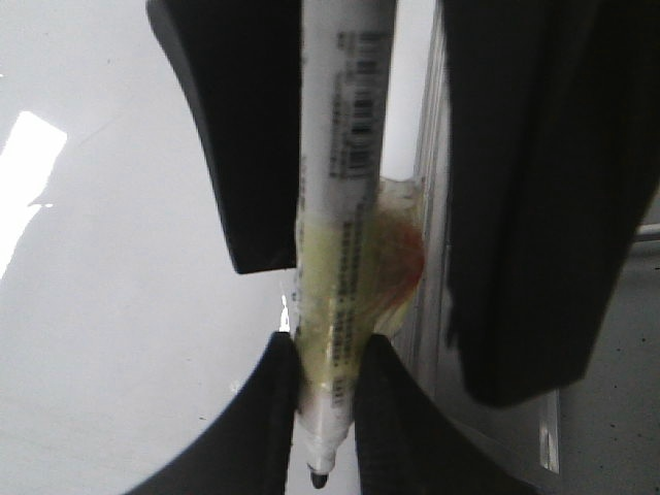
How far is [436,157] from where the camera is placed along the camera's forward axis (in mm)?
279

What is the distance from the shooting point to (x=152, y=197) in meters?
0.226

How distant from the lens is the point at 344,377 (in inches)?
4.10

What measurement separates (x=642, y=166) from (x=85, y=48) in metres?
0.257

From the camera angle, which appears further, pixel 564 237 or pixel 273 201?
pixel 273 201

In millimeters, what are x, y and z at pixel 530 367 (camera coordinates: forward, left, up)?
(73, -29, -20)

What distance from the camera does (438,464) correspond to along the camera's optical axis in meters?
0.067

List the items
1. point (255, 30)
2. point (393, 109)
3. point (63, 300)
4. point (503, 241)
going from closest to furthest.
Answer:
point (503, 241), point (255, 30), point (63, 300), point (393, 109)

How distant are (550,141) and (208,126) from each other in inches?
2.75

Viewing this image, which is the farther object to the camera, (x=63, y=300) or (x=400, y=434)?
(x=63, y=300)

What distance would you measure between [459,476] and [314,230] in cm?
4.2

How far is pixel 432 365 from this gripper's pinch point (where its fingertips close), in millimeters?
119

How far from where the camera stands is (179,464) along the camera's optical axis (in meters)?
0.067

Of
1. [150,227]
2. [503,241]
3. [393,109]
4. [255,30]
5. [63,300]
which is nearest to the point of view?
[503,241]

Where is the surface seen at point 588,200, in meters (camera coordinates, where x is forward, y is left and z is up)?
(0.062, -0.031, 0.003)

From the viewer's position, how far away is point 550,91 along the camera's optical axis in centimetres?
5.3

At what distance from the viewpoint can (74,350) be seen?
0.193 metres

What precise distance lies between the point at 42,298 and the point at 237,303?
0.243 feet

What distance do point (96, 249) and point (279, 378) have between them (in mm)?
150

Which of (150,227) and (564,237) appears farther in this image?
(150,227)

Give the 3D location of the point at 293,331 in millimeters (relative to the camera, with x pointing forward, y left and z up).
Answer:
(104, 8, -21)

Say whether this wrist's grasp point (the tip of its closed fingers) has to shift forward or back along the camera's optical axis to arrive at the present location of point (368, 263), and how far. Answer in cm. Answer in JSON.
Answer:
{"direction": "back", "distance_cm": 2.3}

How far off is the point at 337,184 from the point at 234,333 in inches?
5.74

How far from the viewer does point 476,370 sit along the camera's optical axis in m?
0.074

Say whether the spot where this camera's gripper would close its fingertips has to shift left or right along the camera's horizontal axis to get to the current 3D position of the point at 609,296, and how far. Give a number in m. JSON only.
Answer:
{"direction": "right", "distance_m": 0.040}

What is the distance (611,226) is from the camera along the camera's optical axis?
65 millimetres

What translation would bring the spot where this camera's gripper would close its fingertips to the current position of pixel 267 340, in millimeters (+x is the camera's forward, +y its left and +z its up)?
(98, 26, -15)
